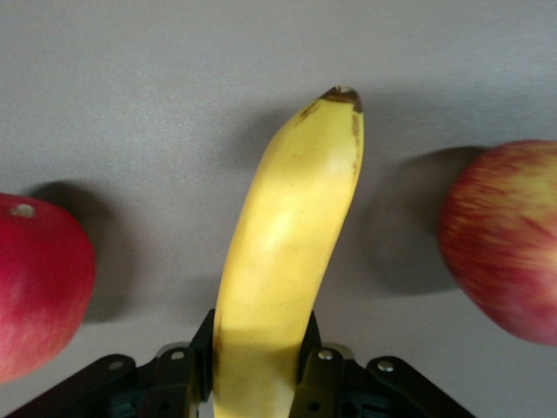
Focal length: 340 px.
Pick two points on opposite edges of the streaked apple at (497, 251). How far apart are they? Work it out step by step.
Physical size ≈ 6.8 cm
Edges: (497, 146), (497, 323)
Size in the image = 323 − 146 = 177 px
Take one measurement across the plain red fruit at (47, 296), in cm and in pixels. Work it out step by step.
Physical size ≈ 6.5 cm
Edges: (47, 202), (47, 360)
Size in the image = 360 − 202 = 158 px
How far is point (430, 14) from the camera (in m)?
0.15
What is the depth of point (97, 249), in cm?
17.7
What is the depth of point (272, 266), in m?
0.11
